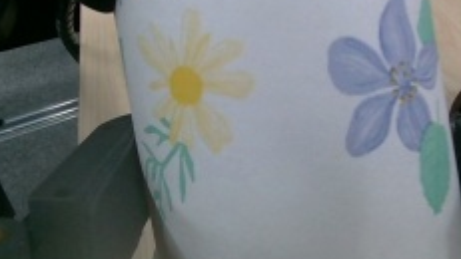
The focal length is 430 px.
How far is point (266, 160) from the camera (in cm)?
5.6
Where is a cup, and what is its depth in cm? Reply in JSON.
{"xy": [318, 256], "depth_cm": 5.7}
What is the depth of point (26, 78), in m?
1.59
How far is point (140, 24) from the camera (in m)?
0.06
